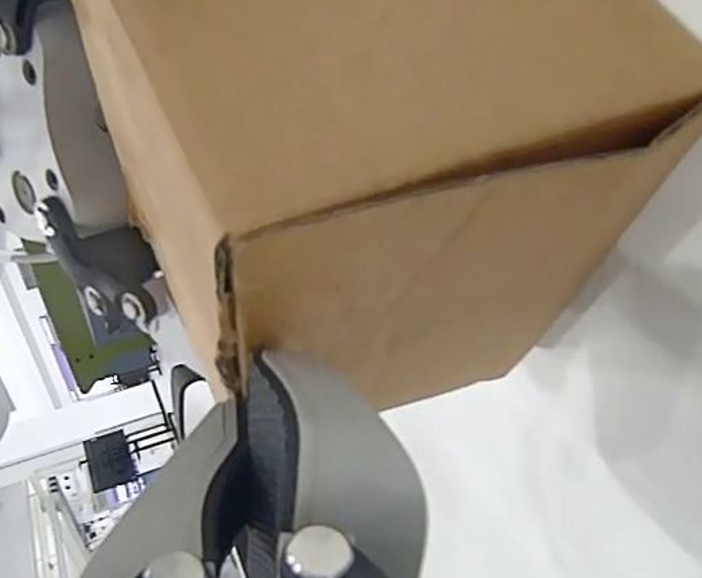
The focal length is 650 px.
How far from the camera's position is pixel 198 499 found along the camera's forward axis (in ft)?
0.300

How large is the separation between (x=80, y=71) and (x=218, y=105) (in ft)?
0.251

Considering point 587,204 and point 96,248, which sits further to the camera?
point 96,248

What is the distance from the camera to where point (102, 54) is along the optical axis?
123mm

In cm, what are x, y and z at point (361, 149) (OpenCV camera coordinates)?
(0.1, -2.0, 9.4)

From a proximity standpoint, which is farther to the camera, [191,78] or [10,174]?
[10,174]

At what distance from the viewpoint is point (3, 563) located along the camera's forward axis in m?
5.212

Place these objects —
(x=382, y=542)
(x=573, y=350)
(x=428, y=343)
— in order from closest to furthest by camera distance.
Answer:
1. (x=382, y=542)
2. (x=428, y=343)
3. (x=573, y=350)

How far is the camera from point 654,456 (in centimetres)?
14.2

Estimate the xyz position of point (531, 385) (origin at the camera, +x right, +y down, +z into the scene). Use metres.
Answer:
(0.049, 0.026, 0.179)

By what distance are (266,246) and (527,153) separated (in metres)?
0.040

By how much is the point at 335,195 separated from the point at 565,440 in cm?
11.2

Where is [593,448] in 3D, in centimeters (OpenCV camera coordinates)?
(6.0, 3.9, 16.1)

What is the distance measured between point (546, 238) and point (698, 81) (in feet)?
0.104

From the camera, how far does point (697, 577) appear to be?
138mm

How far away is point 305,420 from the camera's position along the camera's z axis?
0.305ft

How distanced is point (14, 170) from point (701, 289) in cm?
16.7

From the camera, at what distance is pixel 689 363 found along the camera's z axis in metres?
0.127

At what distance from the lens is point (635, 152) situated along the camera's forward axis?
0.349 ft

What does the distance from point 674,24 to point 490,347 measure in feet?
0.233

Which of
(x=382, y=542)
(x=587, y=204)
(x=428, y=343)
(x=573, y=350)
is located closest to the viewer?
(x=382, y=542)

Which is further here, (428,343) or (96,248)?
(96,248)

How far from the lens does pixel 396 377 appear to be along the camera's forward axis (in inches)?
5.75
